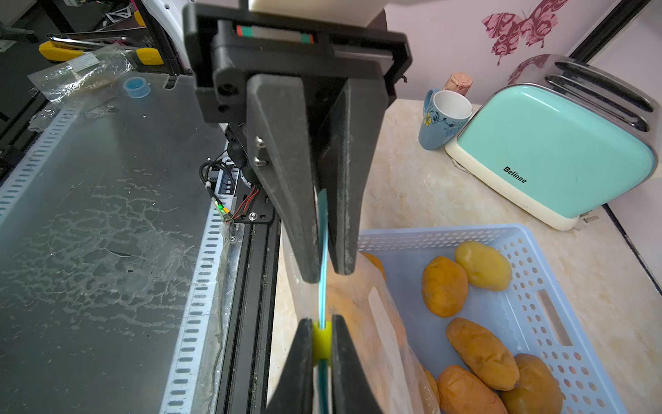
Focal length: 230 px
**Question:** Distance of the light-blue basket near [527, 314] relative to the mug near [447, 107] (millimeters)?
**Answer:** 384

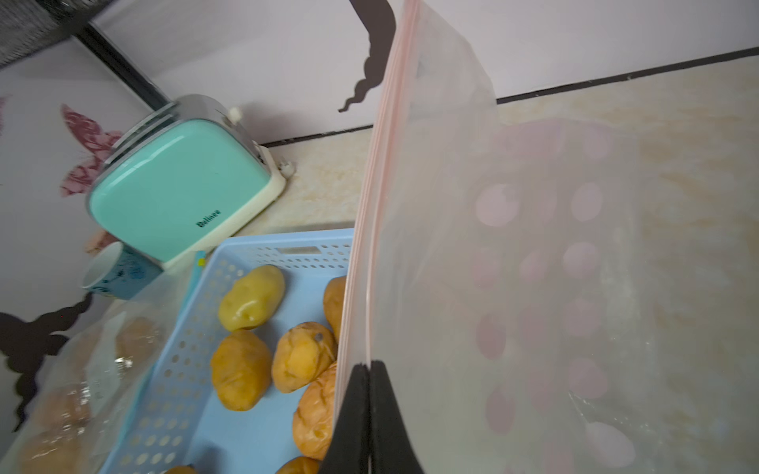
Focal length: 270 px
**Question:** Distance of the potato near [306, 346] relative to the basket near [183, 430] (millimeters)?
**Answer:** 207

